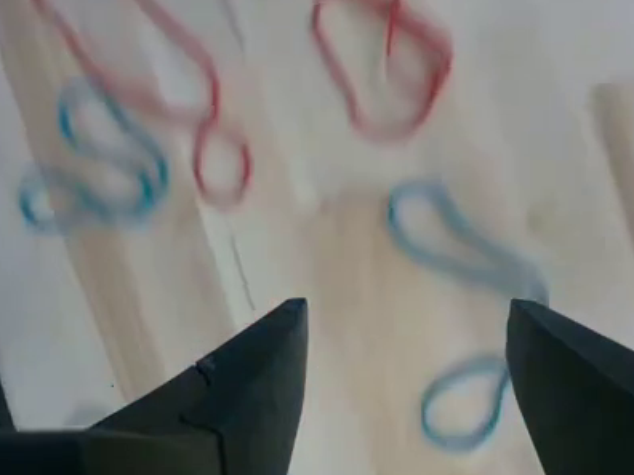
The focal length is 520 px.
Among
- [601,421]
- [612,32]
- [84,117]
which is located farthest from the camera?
[84,117]

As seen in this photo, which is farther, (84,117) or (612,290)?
(84,117)

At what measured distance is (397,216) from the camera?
0.224 m

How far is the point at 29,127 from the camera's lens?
27.5cm

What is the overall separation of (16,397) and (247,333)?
0.848 feet

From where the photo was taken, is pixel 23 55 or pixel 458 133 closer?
pixel 458 133

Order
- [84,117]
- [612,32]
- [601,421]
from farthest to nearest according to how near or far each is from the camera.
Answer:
1. [84,117]
2. [612,32]
3. [601,421]

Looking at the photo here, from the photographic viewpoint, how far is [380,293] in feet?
0.751

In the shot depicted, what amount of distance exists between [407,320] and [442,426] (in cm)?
4.9

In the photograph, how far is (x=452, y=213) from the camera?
0.713ft

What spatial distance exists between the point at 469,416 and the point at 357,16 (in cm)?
18.0

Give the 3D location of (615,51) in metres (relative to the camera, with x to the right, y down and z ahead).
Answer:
(0.118, -0.073, 0.194)

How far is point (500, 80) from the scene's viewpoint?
20.7 cm

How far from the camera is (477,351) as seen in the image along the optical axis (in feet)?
0.716

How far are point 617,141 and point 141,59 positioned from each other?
0.215 meters

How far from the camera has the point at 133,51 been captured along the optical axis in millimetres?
255

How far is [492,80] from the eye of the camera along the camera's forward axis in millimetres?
208

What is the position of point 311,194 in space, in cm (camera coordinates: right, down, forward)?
(-0.2, -1.9, 23.5)

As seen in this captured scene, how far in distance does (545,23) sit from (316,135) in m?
0.105

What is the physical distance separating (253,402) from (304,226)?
17.0 cm

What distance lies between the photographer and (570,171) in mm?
202

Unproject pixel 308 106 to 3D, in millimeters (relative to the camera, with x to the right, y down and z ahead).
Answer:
(-3, -58, 232)

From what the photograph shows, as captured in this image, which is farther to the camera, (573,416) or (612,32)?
(612,32)
